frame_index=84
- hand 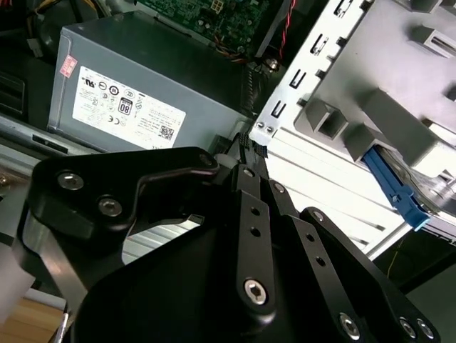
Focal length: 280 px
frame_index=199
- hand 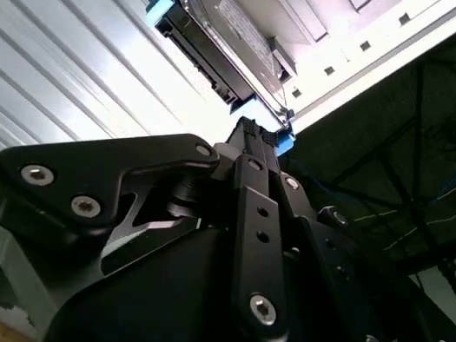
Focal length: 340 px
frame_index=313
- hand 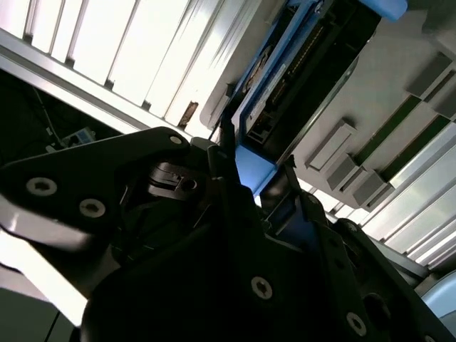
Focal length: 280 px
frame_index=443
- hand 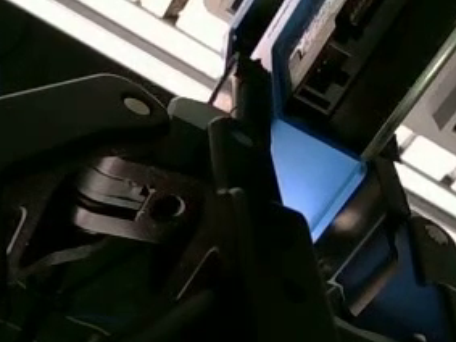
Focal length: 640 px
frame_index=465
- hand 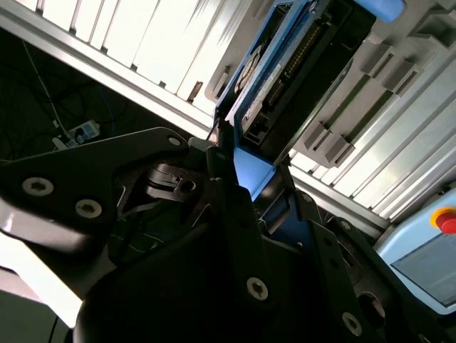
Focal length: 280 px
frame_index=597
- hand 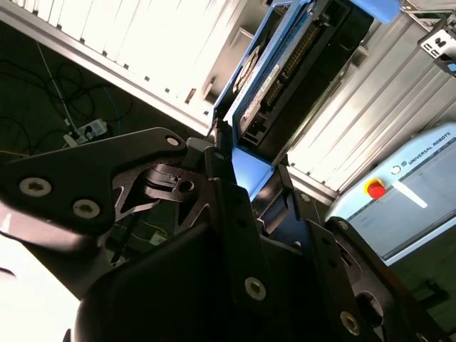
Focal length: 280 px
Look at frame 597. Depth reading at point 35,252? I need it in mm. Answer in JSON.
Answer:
{"value_mm": 62}
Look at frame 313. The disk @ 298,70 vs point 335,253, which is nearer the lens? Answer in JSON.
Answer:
{"value": "point 335,253"}
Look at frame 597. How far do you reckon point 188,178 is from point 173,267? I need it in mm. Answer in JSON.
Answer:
{"value_mm": 48}
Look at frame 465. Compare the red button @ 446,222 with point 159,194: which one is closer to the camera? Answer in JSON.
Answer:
{"value": "point 159,194"}
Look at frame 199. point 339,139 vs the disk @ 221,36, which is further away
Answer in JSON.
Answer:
{"value": "point 339,139"}
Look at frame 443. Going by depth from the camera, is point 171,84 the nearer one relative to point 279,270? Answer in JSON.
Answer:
{"value": false}
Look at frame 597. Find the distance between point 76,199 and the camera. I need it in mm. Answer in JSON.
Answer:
{"value_mm": 69}
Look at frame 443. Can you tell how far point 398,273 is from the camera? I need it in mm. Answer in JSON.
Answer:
{"value_mm": 114}
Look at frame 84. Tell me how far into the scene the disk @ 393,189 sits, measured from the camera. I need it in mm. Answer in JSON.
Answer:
{"value_mm": 279}
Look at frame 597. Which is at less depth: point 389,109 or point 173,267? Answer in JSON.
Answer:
{"value": "point 173,267"}
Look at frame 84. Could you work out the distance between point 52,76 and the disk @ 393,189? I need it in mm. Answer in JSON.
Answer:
{"value_mm": 380}
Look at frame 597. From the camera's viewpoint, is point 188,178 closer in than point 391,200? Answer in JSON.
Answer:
{"value": true}
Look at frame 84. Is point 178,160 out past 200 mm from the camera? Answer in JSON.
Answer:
{"value": false}
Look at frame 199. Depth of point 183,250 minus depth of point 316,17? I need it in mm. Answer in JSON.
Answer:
{"value_mm": -225}
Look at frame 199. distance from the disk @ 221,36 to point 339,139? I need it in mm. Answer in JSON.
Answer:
{"value_mm": 1188}
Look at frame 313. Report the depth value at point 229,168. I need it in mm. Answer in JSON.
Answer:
{"value_mm": 108}
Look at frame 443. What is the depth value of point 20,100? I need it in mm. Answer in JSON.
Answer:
{"value_mm": 97}
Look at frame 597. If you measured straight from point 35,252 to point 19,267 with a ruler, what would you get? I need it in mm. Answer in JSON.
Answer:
{"value_mm": 6}
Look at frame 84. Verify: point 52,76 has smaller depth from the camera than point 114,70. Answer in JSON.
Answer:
{"value": false}
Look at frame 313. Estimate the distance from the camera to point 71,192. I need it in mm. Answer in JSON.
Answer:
{"value_mm": 68}
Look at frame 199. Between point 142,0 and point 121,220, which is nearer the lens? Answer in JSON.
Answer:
{"value": "point 121,220"}
